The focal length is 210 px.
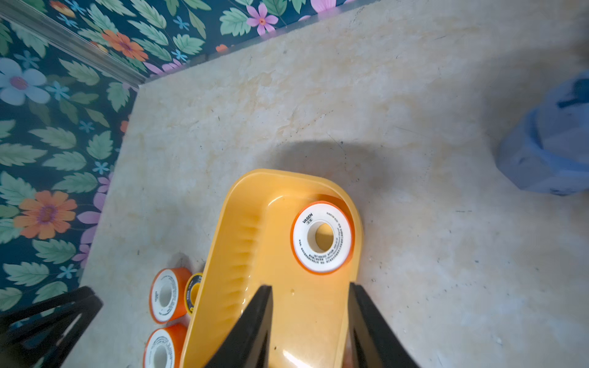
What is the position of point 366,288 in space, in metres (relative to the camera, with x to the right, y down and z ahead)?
(0.068, 0.104, 0.213)

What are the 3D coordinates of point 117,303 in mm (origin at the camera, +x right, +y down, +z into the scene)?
(-361, 227, 404)

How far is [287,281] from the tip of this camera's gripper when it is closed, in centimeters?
16.4

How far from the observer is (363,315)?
73 mm

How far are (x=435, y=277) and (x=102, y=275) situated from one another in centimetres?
62.4

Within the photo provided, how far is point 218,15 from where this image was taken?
0.378 meters

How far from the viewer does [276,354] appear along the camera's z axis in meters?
0.234

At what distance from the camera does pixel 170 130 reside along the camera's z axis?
0.459 m

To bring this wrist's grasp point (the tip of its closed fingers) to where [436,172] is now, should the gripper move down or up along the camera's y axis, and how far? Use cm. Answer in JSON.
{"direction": "up", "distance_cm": 5.7}

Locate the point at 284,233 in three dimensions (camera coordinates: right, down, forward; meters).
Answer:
(-0.020, 0.063, 0.263)

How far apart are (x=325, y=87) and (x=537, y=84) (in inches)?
8.39

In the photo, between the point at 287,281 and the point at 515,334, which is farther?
the point at 287,281

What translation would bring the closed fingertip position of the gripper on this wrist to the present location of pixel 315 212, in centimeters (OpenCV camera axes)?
(1.6, -1.7, 12.9)

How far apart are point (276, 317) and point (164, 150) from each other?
0.399m

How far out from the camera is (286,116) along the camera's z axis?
0.312 m

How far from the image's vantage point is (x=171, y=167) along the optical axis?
42.3cm

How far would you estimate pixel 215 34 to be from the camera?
1.362 ft

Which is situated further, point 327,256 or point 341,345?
point 327,256

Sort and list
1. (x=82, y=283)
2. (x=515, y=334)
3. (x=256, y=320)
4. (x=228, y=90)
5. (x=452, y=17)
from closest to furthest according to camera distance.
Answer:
1. (x=256, y=320)
2. (x=515, y=334)
3. (x=452, y=17)
4. (x=228, y=90)
5. (x=82, y=283)

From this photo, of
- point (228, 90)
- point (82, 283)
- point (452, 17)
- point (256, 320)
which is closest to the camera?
point (256, 320)

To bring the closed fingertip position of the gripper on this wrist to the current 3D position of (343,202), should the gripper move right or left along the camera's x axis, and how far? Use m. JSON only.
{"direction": "right", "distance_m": 0.043}

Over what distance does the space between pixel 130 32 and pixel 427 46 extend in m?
0.589

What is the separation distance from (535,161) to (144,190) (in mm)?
590

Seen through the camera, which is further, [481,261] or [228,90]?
[228,90]

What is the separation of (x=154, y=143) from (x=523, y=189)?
0.616 m

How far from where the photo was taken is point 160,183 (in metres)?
0.427

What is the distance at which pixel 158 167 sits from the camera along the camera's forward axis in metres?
0.443
